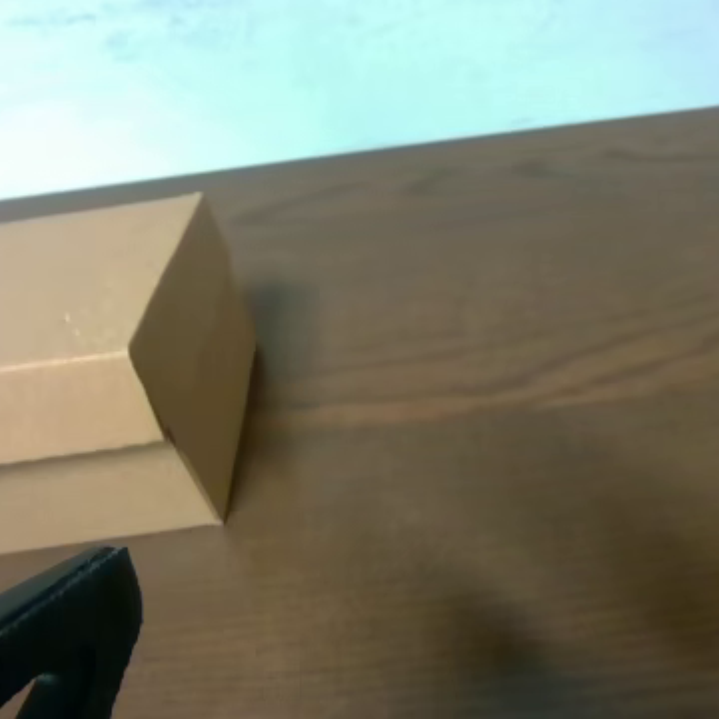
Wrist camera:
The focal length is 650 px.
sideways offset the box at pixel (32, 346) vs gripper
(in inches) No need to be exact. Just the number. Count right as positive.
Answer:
-6
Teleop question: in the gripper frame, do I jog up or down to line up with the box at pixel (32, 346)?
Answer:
down
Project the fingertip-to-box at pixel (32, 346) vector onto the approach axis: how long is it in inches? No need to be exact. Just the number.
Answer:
6
